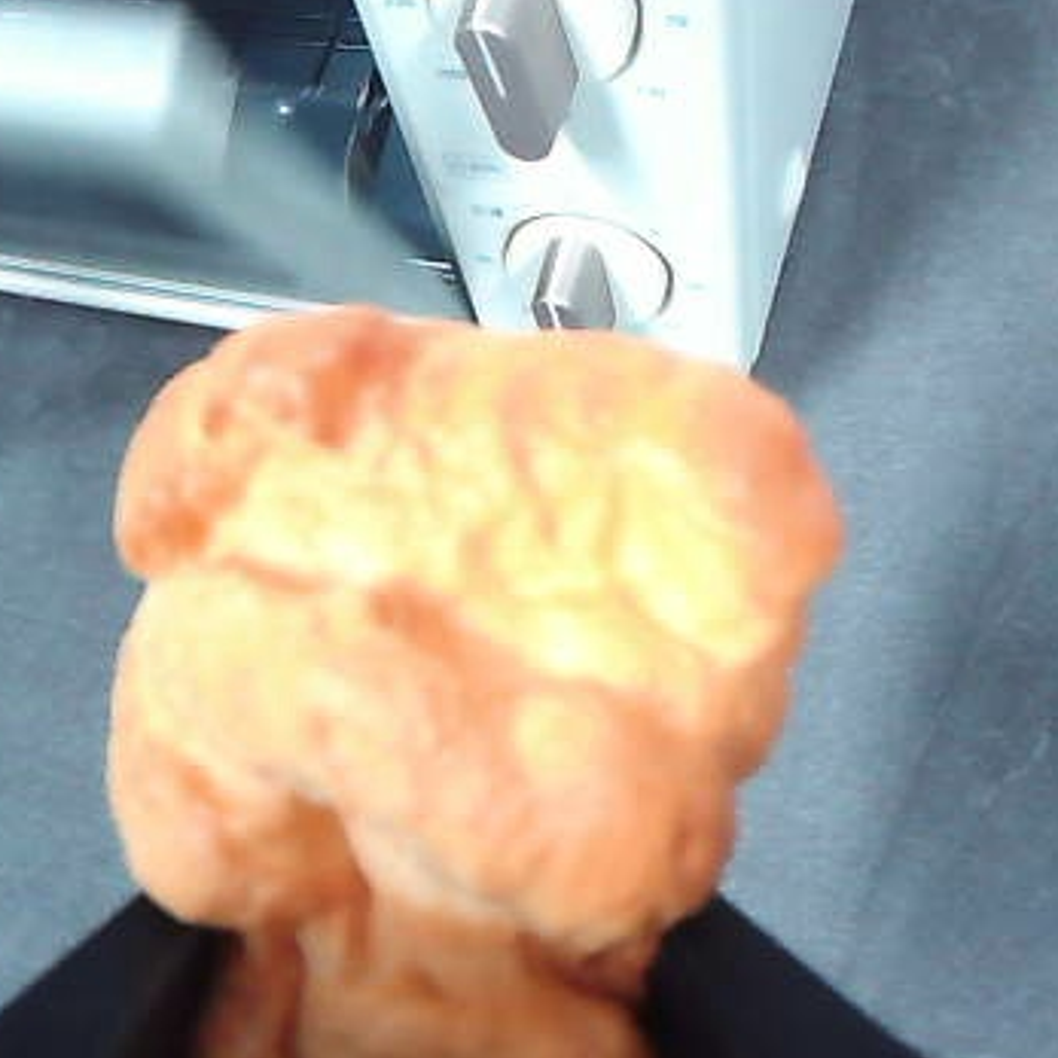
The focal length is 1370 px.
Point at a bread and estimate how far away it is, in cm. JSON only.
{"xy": [464, 638], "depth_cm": 8.5}
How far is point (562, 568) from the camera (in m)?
0.09
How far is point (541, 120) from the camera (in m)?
0.23
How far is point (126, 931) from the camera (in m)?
0.10
